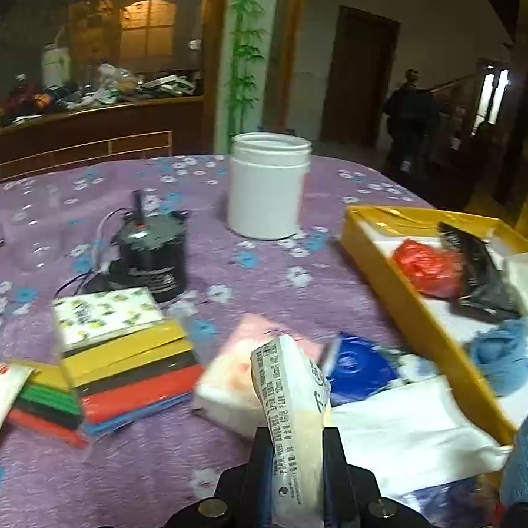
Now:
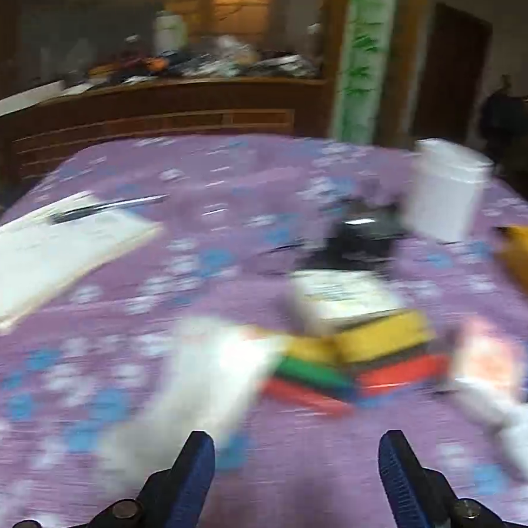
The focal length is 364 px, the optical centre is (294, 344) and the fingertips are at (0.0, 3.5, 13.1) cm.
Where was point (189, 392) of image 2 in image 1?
out of view
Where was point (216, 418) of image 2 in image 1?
out of view
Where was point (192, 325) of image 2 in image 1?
out of view
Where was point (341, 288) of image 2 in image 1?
[95, 309]
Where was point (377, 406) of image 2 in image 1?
[115, 431]
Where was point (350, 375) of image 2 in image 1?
[79, 400]
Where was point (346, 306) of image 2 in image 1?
[96, 327]
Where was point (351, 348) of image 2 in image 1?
[75, 372]
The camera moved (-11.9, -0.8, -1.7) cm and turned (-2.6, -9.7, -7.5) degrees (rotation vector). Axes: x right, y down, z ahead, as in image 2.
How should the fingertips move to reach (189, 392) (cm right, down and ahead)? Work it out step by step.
Same point in image 1: out of view, so can't triangulate
Depth by eye ≈ 16.4 cm
Right of the camera ≈ -4.9 cm
Down from the camera ≈ 2.3 cm
From the fingertips = (right, down, depth) − fingertips = (-4.9, 2.3, 16.4) − (0.0, 3.5, 13.1) = (-4.9, -1.2, 3.3) cm
Between the fingers? no
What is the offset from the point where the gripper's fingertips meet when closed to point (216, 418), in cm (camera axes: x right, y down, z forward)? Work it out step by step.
Same point in image 1: out of view, so can't triangulate
Depth by eye ≈ 18.0 cm
Right of the camera ≈ -4.0 cm
Down from the camera ≈ 3.8 cm
From the fingertips = (right, down, depth) − fingertips = (-4.0, 3.8, 18.0) − (0.0, 3.5, 13.1) = (-4.0, 0.3, 4.9) cm
Between the fingers? no
